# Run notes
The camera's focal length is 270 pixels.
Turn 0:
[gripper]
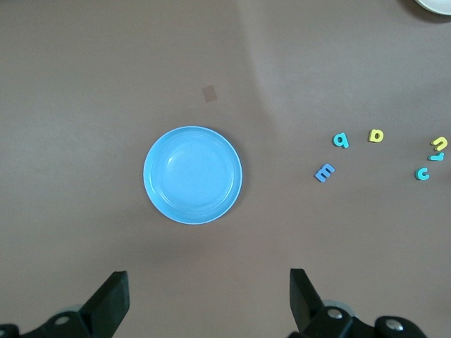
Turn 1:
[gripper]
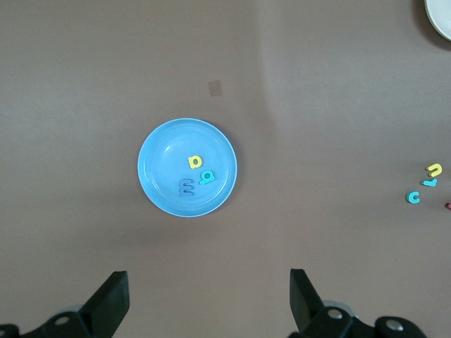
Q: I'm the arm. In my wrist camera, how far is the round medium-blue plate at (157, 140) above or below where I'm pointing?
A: Just 9.1 centimeters up.
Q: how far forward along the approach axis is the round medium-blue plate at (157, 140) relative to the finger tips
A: 39.0 centimeters in the pointing direction.
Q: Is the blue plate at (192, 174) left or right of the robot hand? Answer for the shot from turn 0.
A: Pretty sure it's left.
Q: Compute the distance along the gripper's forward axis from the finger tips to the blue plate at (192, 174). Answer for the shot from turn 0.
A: I'd say 40.3 centimeters.
